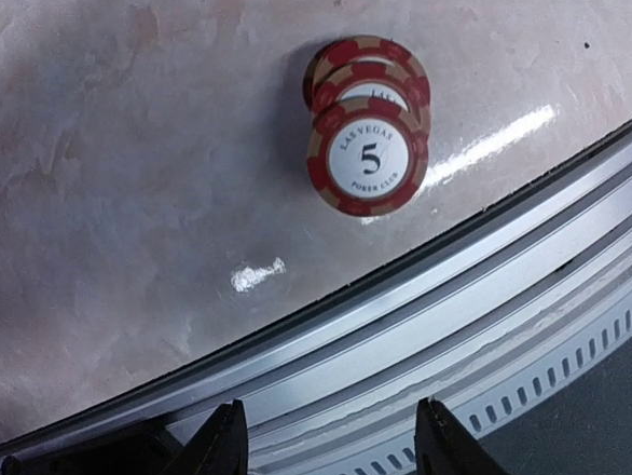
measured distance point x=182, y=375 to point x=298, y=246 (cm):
9.4
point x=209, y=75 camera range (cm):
13.9
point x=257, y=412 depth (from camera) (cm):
18.8
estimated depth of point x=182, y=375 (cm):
18.3
